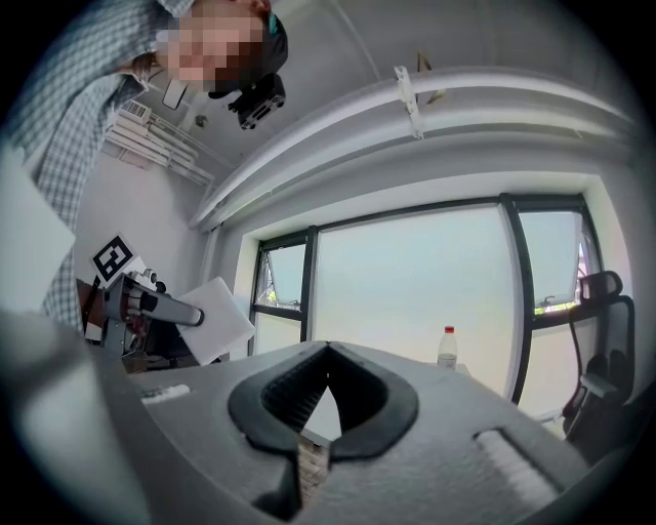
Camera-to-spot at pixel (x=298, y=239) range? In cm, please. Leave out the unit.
163.8

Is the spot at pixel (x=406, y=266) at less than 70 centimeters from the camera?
No.

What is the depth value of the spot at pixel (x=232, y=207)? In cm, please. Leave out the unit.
150.1

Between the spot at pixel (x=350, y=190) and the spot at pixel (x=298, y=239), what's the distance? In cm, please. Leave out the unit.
80.1

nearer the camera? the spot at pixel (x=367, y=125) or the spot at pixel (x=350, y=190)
spot at pixel (x=367, y=125)

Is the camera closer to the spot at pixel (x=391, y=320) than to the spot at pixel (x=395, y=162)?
No.

